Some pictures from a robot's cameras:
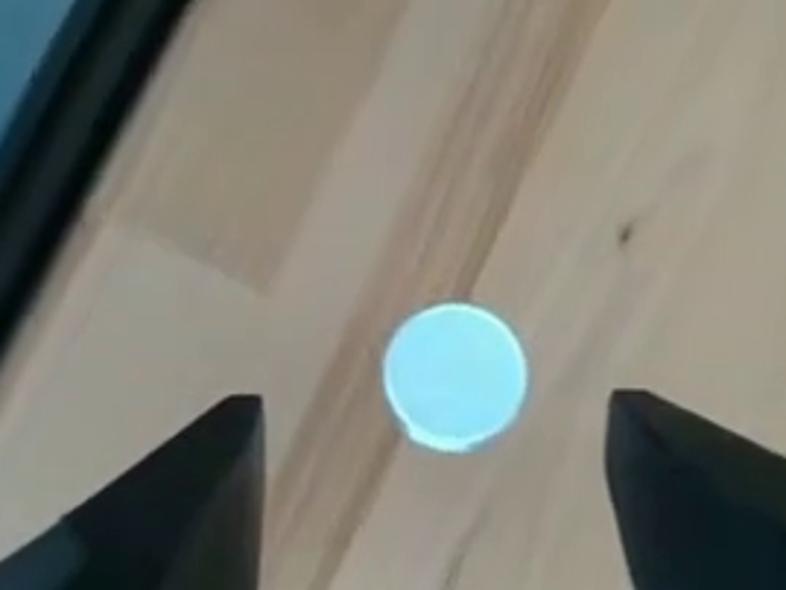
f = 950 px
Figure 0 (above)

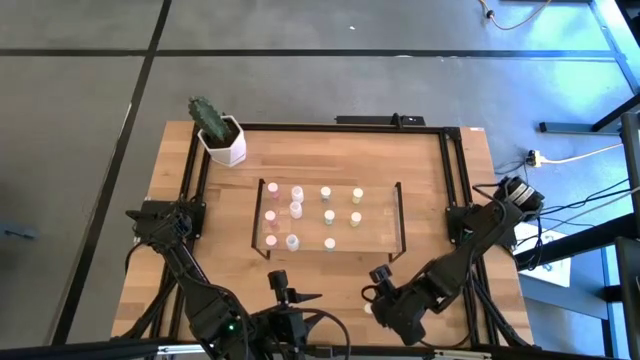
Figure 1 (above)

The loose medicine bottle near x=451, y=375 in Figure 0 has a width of 1.1 in.
